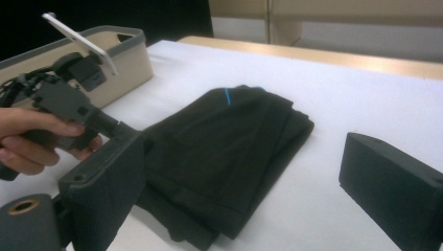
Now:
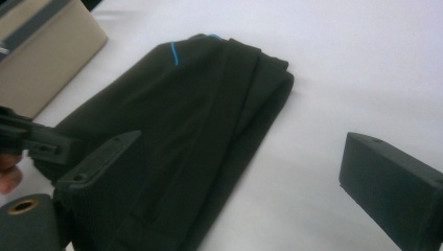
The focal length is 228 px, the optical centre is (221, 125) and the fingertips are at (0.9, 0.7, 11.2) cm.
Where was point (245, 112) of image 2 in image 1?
[281, 141]
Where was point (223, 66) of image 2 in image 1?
[266, 109]
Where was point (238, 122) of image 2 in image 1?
[276, 147]
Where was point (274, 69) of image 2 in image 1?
[301, 117]
